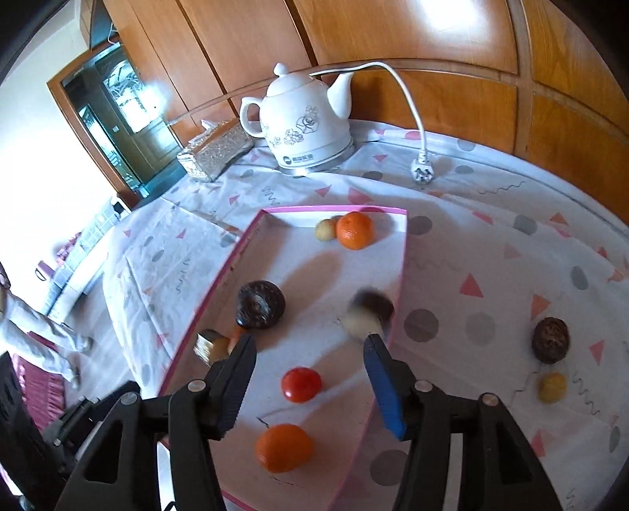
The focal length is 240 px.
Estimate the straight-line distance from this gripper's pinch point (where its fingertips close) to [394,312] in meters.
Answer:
0.075

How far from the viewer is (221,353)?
205 millimetres

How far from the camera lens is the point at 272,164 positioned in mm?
456

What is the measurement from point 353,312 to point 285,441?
109 mm

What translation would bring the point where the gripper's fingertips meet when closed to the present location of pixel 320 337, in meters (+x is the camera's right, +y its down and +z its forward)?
(0.008, 0.018, 0.078)

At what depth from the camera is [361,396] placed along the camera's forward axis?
166 millimetres

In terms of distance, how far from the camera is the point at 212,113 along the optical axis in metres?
0.702

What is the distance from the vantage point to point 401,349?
181mm

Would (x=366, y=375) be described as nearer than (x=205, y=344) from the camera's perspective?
Yes

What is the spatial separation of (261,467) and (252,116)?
0.794 meters

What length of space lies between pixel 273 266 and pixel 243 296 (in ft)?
0.216

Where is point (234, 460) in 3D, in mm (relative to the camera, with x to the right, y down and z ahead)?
(-65, 162, 157)

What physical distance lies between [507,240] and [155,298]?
18.89 inches

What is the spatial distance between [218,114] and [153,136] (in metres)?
3.718

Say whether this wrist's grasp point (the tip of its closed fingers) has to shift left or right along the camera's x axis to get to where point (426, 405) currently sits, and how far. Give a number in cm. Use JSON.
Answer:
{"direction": "right", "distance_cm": 3.7}

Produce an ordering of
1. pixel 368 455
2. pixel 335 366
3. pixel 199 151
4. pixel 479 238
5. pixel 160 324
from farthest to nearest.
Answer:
pixel 199 151 > pixel 160 324 > pixel 479 238 > pixel 335 366 > pixel 368 455

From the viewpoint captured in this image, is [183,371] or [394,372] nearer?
[394,372]

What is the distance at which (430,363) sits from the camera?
16.7cm

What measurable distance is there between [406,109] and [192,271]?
440 mm

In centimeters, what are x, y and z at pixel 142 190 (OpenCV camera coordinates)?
(-257.4, -131.1, 292.8)

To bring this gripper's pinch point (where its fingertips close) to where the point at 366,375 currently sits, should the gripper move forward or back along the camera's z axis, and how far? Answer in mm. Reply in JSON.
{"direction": "forward", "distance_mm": 46}

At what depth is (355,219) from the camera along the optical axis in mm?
231

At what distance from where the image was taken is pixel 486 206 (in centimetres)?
21.7

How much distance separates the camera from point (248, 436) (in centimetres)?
16.9

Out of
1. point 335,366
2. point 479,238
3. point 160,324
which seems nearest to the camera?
point 335,366

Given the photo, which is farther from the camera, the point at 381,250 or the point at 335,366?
the point at 381,250

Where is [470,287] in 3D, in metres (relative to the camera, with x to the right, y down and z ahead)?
(0.151, 0.012, 0.191)
